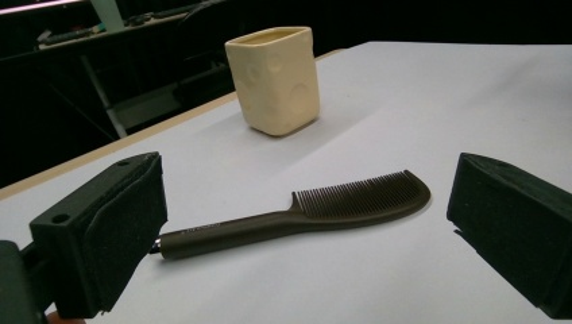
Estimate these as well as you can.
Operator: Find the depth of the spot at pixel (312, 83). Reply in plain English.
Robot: Its depth is about 34.2 centimeters.
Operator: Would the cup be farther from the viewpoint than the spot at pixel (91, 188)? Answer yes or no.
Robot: yes
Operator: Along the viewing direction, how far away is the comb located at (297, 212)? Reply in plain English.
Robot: It's 22.4 centimeters away.
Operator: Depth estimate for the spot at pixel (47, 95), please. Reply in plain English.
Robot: The camera is 144.5 centimeters from the spot at pixel (47, 95).
